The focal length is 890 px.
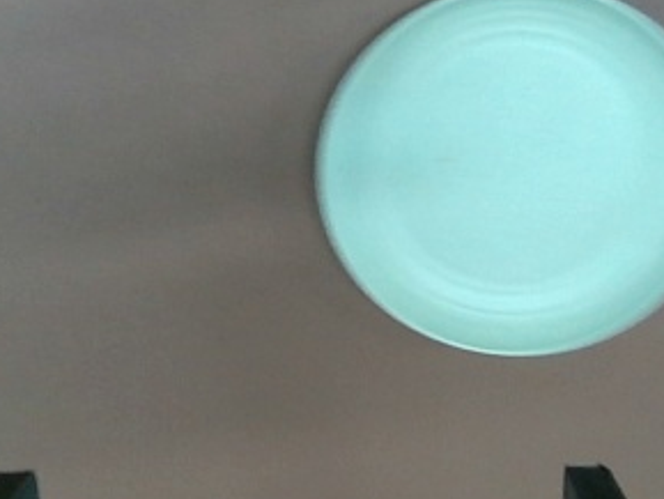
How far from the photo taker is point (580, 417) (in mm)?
576

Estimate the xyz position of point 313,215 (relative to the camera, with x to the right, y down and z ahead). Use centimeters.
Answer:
(-1.1, -2.2, 54.4)

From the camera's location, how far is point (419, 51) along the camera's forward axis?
484mm

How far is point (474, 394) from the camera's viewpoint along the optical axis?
580 millimetres

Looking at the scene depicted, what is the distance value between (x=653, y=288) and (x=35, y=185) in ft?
1.248

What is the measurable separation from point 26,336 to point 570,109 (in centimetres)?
38.3

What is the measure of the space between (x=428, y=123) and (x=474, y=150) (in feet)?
0.102

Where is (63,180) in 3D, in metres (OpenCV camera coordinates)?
(-0.167, -0.044, 0.558)

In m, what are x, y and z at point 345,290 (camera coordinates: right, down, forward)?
(0.009, 0.025, 0.562)

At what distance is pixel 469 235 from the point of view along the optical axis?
529 millimetres

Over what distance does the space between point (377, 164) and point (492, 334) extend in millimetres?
126

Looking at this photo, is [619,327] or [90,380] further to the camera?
[90,380]

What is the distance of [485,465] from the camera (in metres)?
0.601

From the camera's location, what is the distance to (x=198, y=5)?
0.501 meters

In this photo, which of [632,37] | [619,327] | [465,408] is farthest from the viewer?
[465,408]

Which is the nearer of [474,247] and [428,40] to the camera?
[428,40]

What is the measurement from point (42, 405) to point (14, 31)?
26.0 centimetres

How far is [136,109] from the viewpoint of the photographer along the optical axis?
532 millimetres

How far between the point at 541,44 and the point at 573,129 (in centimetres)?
5.3

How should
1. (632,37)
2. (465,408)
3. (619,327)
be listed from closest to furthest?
(632,37), (619,327), (465,408)

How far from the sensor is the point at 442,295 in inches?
21.35

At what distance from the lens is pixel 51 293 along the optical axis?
23.32 inches

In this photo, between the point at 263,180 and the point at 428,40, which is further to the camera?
the point at 263,180
